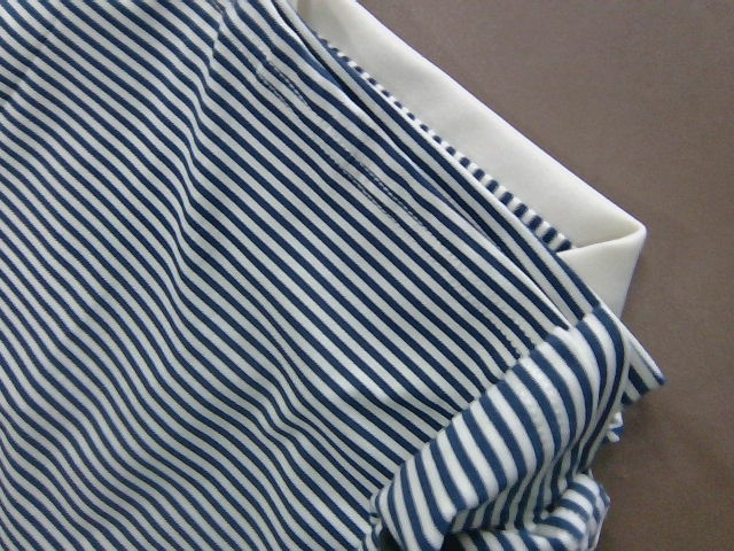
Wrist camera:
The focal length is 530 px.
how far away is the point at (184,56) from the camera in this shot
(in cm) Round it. roughly 24 centimetres
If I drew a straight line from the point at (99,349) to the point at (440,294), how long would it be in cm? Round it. roughly 16 centimetres
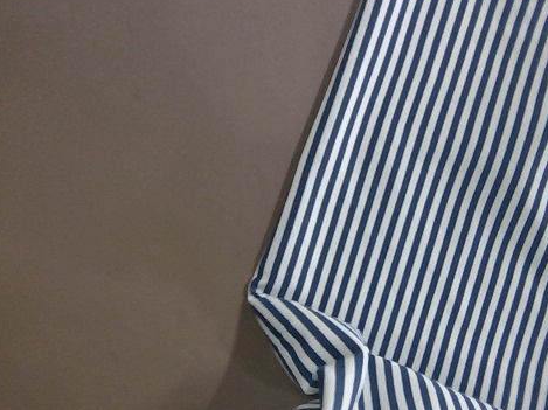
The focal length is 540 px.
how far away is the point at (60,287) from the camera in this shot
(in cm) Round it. roughly 24 centimetres
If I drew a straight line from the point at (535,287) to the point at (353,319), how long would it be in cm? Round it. roughly 8 centimetres
